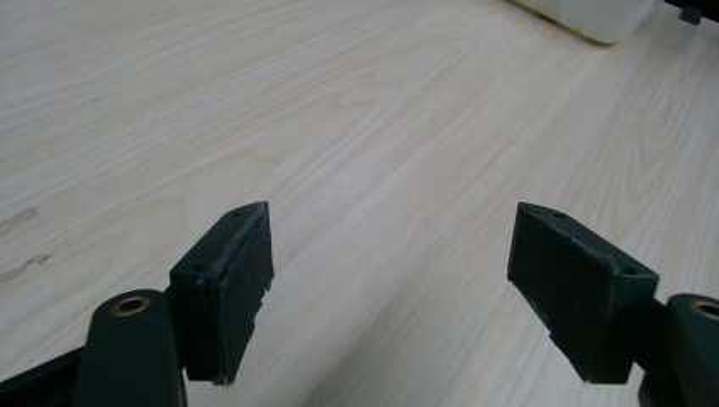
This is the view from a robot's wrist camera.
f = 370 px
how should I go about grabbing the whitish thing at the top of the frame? Move the camera to get all of it in view first, since it's cut off by the frame and its graspable shape isn't clear.
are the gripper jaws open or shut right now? open, nothing between them
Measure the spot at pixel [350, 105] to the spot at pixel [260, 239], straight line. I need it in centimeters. roughly 17.0 cm
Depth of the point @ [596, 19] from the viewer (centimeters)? roughly 33.9 cm
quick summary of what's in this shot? Two dark gripper fingers over a pale wood-grain surface, with a whitish object partly visible at the top and a bit of something black in the top right corner.
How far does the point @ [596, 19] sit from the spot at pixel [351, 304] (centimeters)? roughly 35.7 cm
